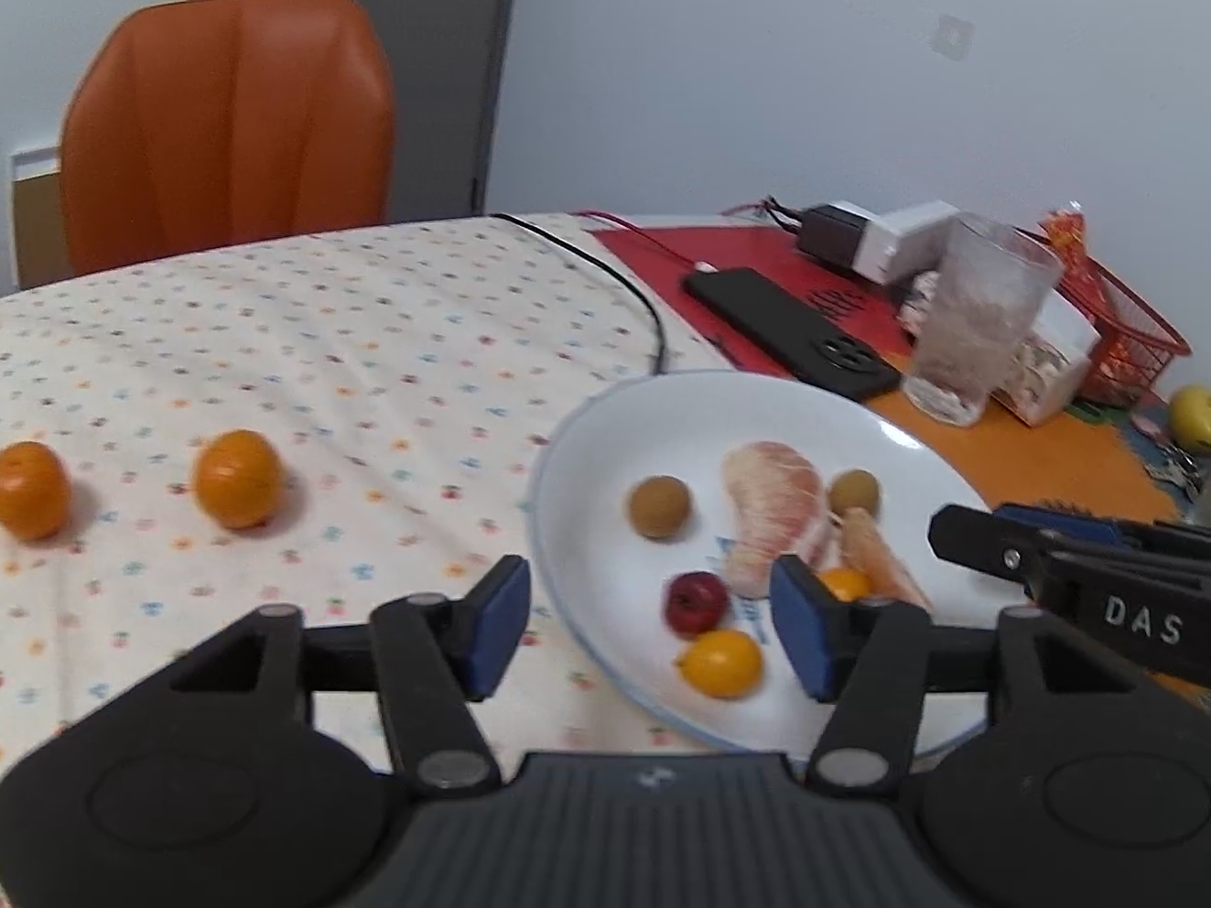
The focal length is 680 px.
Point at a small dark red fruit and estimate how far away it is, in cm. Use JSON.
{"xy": [697, 603], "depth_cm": 23.4}
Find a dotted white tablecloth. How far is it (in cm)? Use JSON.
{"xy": [297, 365], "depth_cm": 33.0}
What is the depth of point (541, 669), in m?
0.22
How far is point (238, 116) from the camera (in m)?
0.75
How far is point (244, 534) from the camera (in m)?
0.24
